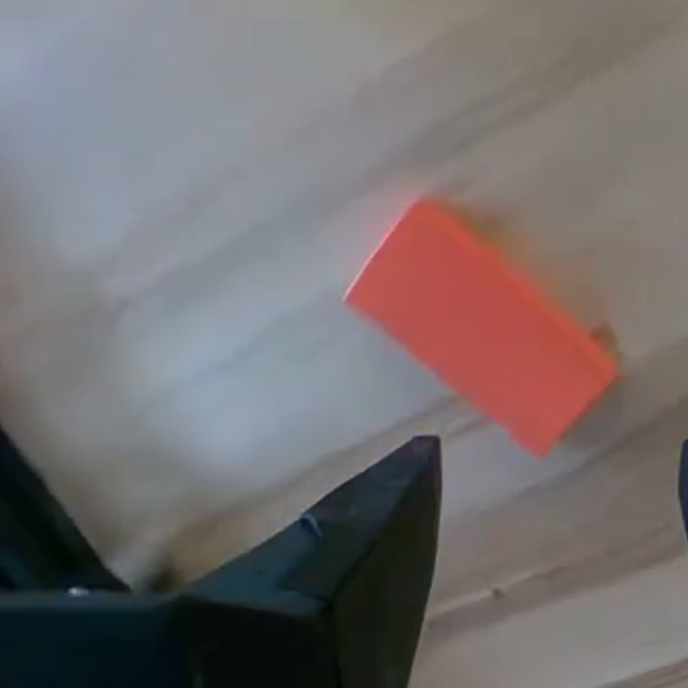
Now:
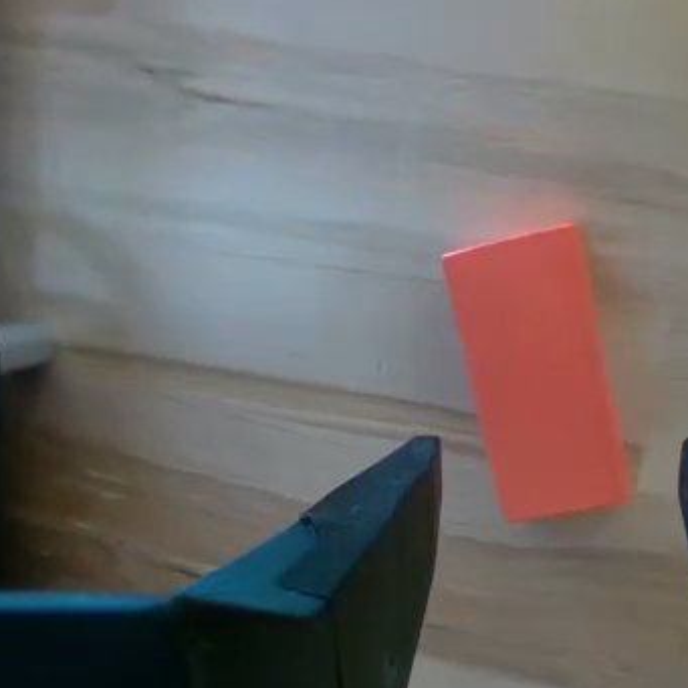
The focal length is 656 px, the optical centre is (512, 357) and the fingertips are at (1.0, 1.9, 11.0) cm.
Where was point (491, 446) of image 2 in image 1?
[486, 410]
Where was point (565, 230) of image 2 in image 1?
[419, 206]
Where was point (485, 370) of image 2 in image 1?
[437, 356]
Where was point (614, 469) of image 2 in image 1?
[591, 361]
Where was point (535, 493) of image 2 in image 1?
[542, 422]
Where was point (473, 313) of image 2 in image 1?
[398, 321]
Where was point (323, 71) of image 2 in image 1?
[176, 229]
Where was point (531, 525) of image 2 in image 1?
[561, 447]
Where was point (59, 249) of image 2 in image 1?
[116, 480]
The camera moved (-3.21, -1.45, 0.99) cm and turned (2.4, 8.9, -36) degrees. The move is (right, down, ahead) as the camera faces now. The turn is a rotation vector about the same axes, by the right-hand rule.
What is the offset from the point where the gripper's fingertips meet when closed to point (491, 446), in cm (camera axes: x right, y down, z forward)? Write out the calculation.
In image 1: (486, 410)
Lens distortion: small
Without the rotation = (486, 410) rotated by (-2.4, -8.9, 36) degrees = (353, 380)
Parallax in x = 353 - 491 = -138 px
Pixels from centre = 353 - 512 = -159 px
Depth = (focal length * move right - pixels from centre * move ahead) / parallax = (656 * (-3.21) - (-159) * 0.99) / (-138) = (-2105.76 - (-157.41)) / (-138) = -1948.35 / (-138) = 14.1 cm
Right of the camera = (x - centre x) * depth / focal length = (491 - 512) * 14.1 / 656 = -0.5 cm
Down from the camera = (y - centre y) * depth / focal length = (446 - 357) * 14.1 / 656 = 1.9 cm
From the fingertips = (right, down, depth) - fingertips = (-0.5, 1.9, 14.1) - (1.0, 1.9, 11.0) = (-1.5, 0.0, 3.1) cm
Between the fingers? no
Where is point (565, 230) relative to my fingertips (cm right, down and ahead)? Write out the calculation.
In image 1: (419, 206)
Lens distortion: small
Without the rotation = (419, 206) rotated by (-2.4, -8.9, 36) degrees = (421, 173)
Parallax in x = 421 - 565 = -144 px
Pixels from centre = 421 - 512 = -91 px
Depth = (focal length * move right - pixels from centre * move ahead) / parallax = (656 * (-3.21) - (-91) * 0.99) / (-144) = (-2105.76 - (-90.09)) / (-144) = -2015.67 / (-144) = 14.0 cm
Right of the camera = (x - centre x) * depth / focal length = (565 - 512) * 14.0 / 656 = 1.1 cm
Down from the camera = (y - centre y) * depth / focal length = (230 - 357) * 14.0 / 656 = -2.7 cm
From the fingertips = (right, down, depth) - fingertips = (1.1, -2.7, 14.0) - (1.0, 1.9, 11.0) = (0.1, -4.6, 3.0) cm
Between the fingers? no
